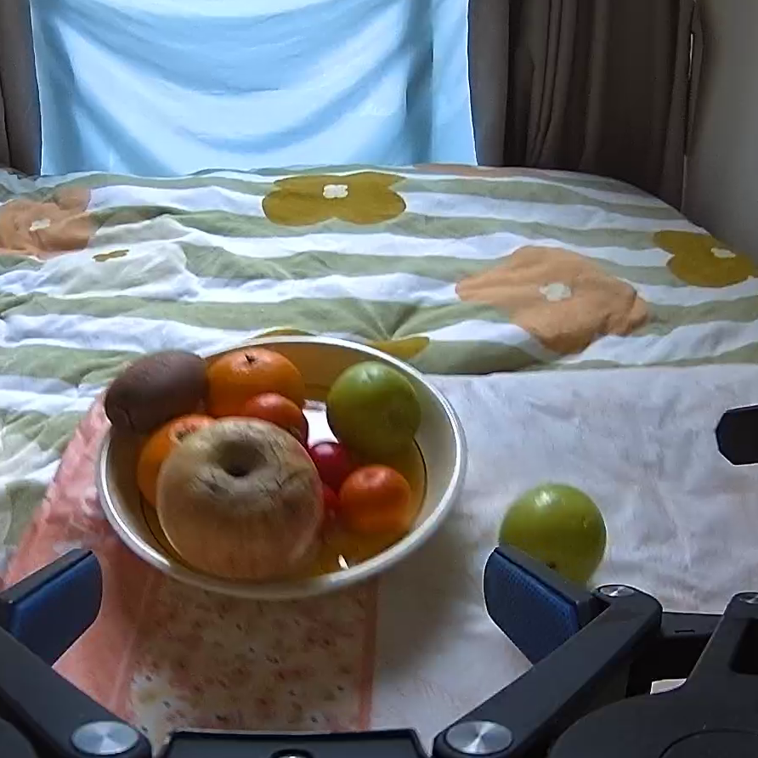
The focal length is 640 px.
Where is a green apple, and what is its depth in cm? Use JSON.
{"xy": [557, 525], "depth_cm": 27.1}
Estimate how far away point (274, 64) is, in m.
1.414
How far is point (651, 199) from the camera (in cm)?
120.1
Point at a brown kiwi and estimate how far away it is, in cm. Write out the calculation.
Pixel: (161, 387)
Opposite edges: (106, 411), (205, 368)
Size in pixels = sqrt((205 - 106)**2 + (411 - 368)**2) = 108 px
Actual size ~ 6.3 cm
Distance = focal length * actual size / size in pixels = 640 * 6.3 / 108 = 37.3 cm
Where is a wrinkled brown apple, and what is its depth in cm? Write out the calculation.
Pixel: (241, 490)
Opposite edges: (156, 499), (322, 499)
Size in pixels = 322 - 156 = 166 px
Actual size ~ 7.0 cm
Distance = focal length * actual size / size in pixels = 640 * 7.0 / 166 = 27.0 cm
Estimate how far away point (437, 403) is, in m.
0.362
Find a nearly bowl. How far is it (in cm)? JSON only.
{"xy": [321, 360], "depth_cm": 41.6}
